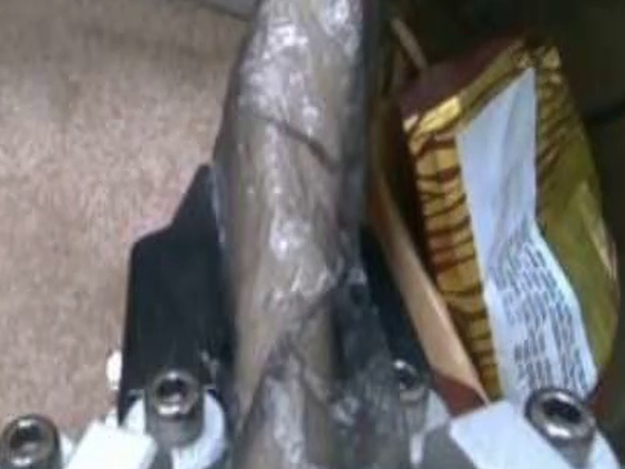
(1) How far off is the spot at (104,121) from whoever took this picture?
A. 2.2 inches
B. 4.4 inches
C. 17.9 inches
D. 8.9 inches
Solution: C
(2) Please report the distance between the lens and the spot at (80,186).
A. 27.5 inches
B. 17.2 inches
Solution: B
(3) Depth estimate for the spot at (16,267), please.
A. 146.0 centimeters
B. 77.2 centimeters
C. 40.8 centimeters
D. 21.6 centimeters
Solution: C
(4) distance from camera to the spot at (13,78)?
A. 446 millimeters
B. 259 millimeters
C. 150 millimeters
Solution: A
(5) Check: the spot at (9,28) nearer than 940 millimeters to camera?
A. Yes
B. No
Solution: A
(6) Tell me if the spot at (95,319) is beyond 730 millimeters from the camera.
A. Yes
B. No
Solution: B
